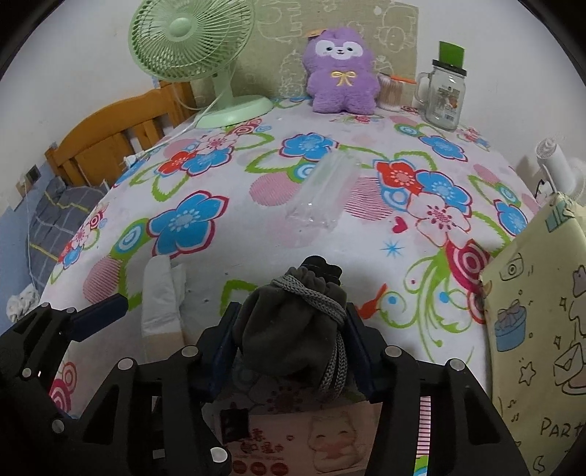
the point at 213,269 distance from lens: 16 cm
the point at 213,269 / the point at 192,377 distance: 10 cm
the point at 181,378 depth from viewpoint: 6 cm
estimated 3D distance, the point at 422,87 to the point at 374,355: 51 cm
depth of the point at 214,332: 9 cm
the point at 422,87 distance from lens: 32 cm
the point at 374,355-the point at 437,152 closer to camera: the point at 374,355
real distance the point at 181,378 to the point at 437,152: 37 cm
